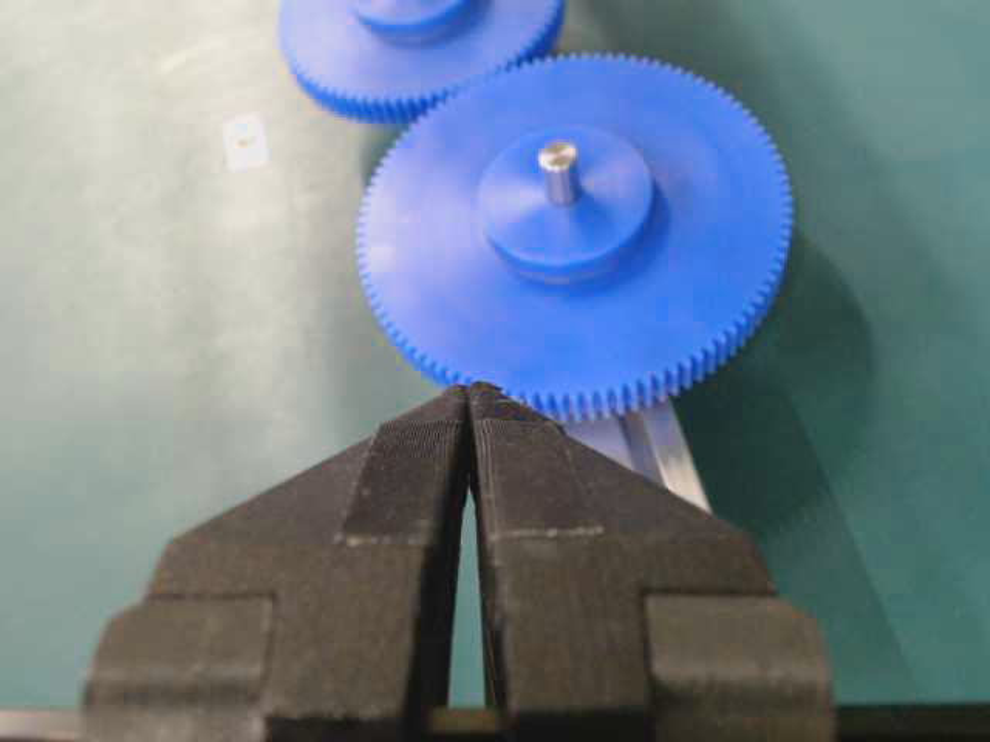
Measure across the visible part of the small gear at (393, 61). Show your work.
Physical size ≈ 9.6 cm
Edge pixels: (288, 61), (520, 61)
Apparent size = 520 - 288 = 232 px
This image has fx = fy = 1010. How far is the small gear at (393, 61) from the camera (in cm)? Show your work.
Distance = focal length × physical size / apparent size = 1010 × 9.6 / 232 = 41.8 cm
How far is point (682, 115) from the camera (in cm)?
35.4
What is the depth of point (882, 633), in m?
0.310
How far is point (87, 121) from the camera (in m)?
0.490
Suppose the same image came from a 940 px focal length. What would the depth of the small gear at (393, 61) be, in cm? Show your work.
Distance = focal length × physical size / apparent size = 940 × 9.6 / 232 = 38.9 cm
